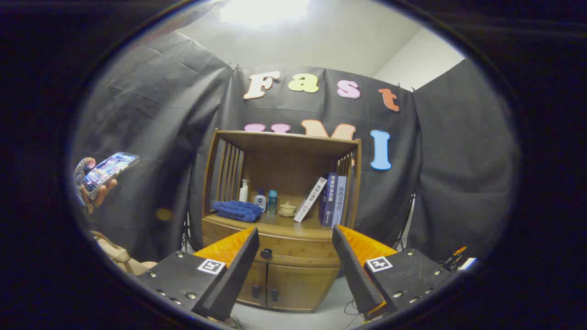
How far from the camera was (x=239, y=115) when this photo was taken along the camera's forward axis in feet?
3.138

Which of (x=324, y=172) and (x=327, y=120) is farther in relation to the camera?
(x=327, y=120)

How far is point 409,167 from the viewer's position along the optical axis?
0.867 metres

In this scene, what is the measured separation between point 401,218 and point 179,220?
1.562 metres

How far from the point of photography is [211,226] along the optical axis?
1.504ft

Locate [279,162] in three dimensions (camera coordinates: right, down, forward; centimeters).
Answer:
(-10.7, -5.9, 85.1)

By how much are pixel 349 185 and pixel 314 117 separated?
62.0cm

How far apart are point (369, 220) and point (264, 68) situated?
1605 millimetres

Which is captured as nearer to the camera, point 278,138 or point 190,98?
point 278,138

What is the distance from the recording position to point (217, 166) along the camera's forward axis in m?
0.874

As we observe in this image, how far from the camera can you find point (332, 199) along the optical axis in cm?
61.6

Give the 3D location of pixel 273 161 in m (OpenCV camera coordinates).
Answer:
(-0.141, -0.066, 0.852)

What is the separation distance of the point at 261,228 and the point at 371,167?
0.764 meters

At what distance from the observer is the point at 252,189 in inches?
32.82

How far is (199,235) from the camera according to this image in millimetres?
801

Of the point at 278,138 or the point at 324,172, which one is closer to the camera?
the point at 278,138

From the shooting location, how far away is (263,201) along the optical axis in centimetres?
75.6
